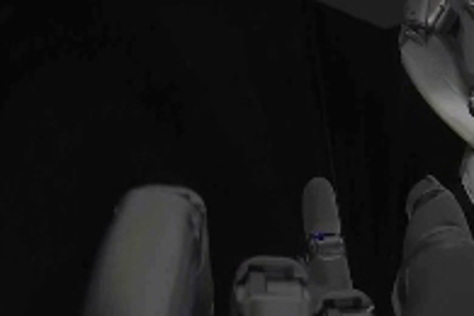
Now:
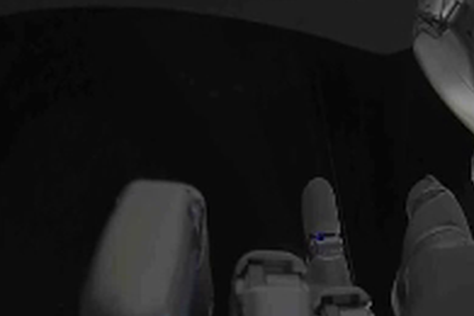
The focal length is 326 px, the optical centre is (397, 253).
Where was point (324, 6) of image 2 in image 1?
out of view
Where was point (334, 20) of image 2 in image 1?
out of view
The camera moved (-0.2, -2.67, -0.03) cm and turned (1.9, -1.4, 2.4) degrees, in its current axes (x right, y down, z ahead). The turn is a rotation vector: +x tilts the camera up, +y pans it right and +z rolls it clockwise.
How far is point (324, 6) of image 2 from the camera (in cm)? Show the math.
Same point in image 1: out of view, so can't triangulate
Estimated depth ≈ 39.7 cm
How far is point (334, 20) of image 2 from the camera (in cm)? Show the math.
Same point in image 1: out of view, so can't triangulate
Estimated depth ≈ 46.4 cm
